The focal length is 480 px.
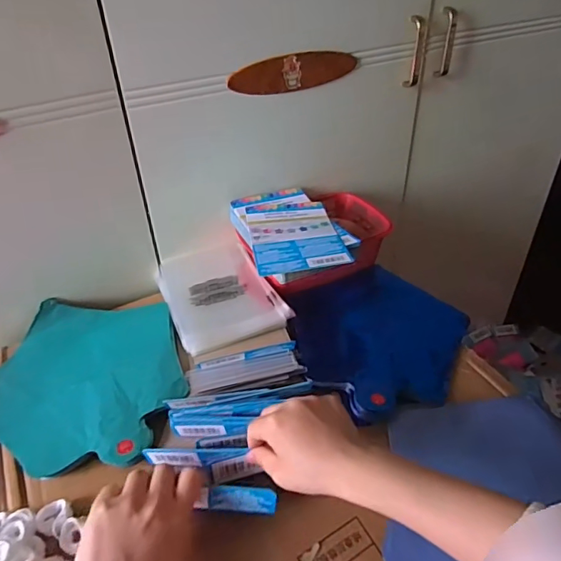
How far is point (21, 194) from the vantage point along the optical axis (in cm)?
61.0

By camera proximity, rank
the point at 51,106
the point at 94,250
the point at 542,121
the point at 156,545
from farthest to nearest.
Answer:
the point at 542,121 > the point at 94,250 > the point at 51,106 > the point at 156,545

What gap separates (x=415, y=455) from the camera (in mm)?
514

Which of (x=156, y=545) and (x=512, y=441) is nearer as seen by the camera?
(x=156, y=545)

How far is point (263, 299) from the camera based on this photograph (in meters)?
0.649

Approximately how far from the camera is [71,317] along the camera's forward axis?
67.0cm

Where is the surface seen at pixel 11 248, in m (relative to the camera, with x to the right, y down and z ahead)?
(-0.345, -0.044, 0.625)

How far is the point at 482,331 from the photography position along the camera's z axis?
1.152 meters

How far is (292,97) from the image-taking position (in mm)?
698

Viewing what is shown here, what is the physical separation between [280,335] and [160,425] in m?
0.175

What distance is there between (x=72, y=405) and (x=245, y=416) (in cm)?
19.9

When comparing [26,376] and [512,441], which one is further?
[26,376]

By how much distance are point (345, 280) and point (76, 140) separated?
421mm

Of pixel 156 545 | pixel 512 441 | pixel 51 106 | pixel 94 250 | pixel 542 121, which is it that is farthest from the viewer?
pixel 542 121

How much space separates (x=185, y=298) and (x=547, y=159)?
3.199ft

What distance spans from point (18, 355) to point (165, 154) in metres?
0.322

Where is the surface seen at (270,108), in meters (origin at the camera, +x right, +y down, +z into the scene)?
(-0.015, -0.259, 0.698)

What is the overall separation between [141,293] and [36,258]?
0.482ft

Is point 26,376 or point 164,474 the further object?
point 26,376

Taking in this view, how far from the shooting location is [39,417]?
544 millimetres

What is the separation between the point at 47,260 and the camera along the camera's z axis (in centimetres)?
65.1

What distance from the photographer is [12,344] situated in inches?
25.50

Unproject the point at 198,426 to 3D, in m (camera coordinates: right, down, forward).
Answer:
(-0.083, 0.147, 0.508)
